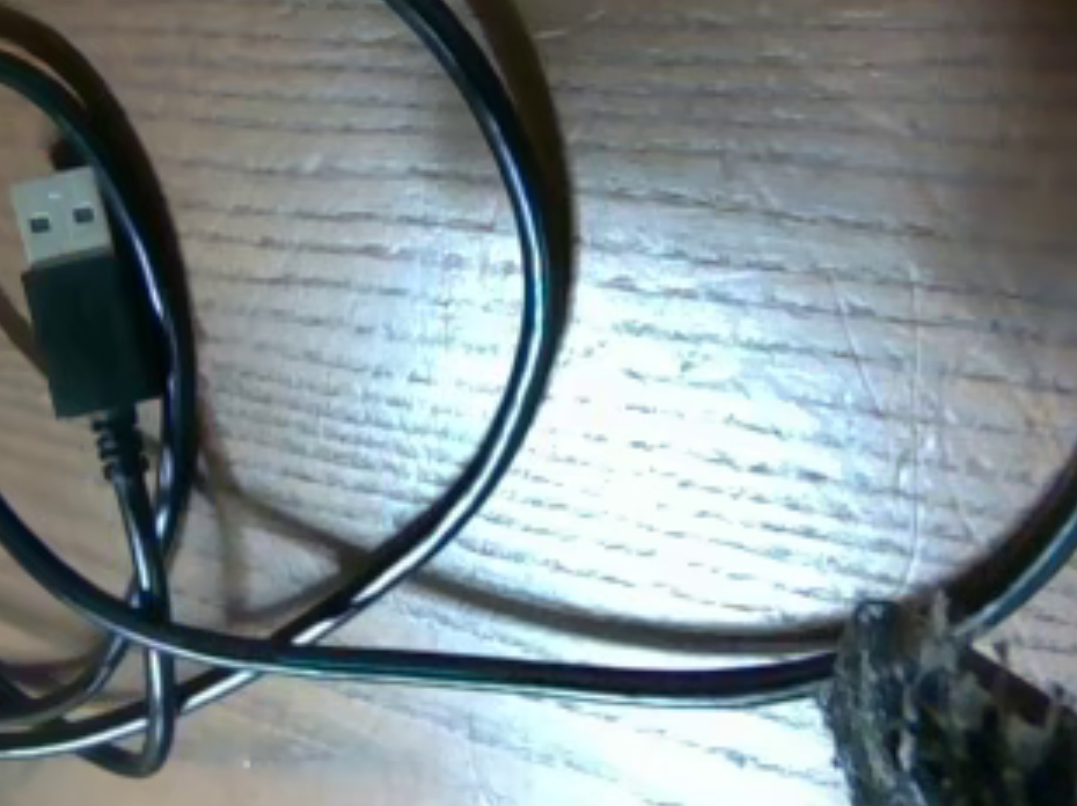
**Question:** Determine the length of the plug at <99, 342>. A rough figure will do. Reply in plain English.
**Answer:** Measured along its longest side, the plug at <99, 342> is about 3 cm.

**Question:** In this image, is the plug at <99, 342> narrower than 3 cm? (yes/no)
**Answer:** yes

